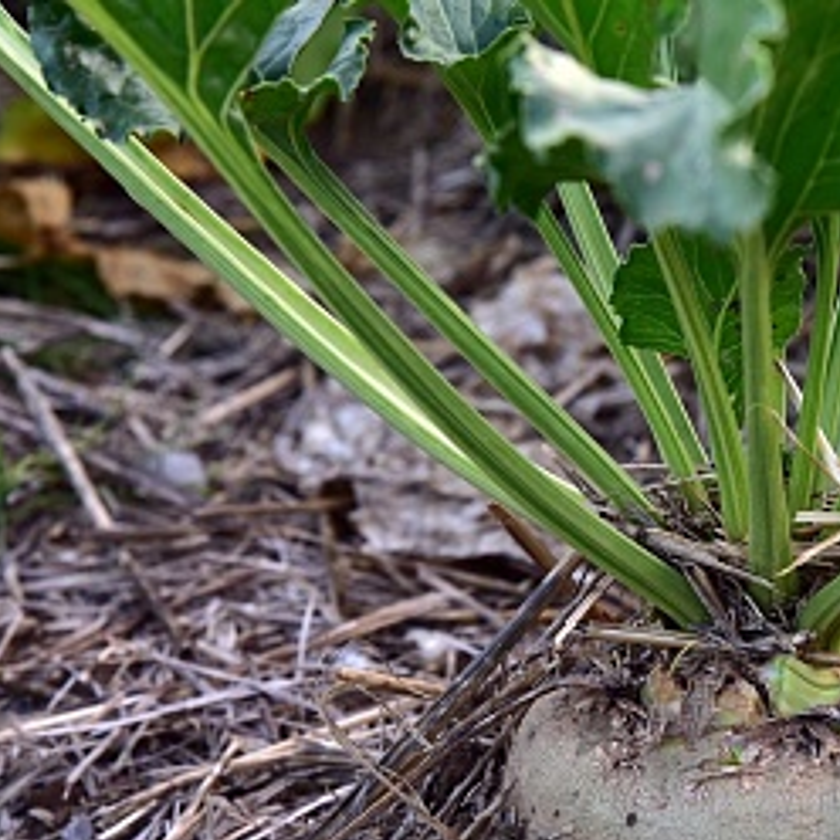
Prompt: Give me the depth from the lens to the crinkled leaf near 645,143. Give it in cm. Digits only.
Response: 53.3

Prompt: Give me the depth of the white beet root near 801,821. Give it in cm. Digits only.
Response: 65.1

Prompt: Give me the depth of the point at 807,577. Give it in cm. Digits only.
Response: 67.4

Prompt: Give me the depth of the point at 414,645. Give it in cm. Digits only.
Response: 92.2

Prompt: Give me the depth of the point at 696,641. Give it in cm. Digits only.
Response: 66.9

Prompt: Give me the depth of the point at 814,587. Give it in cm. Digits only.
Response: 67.3

